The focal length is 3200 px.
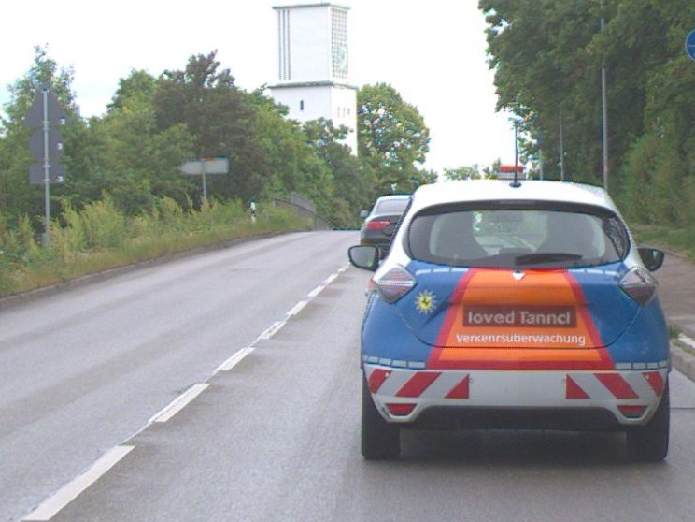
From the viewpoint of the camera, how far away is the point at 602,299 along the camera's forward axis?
16663mm

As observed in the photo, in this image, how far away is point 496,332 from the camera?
16.6m

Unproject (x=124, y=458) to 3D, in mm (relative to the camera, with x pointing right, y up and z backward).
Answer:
(-1232, -1086, -17777)

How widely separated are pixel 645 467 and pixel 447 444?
2045mm

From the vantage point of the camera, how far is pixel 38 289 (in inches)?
1680

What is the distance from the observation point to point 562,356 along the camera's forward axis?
1653cm

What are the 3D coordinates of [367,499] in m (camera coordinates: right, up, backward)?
(0.10, -1.16, -15.71)

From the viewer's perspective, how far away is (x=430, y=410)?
1656 centimetres

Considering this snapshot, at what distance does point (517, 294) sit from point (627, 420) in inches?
34.0

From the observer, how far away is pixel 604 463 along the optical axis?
54.5ft

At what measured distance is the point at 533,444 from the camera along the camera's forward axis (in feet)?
61.8

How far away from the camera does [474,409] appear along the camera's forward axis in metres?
16.5

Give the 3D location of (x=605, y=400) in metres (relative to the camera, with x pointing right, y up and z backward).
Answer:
(1.33, -0.72, -16.50)

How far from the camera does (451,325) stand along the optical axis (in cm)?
1666
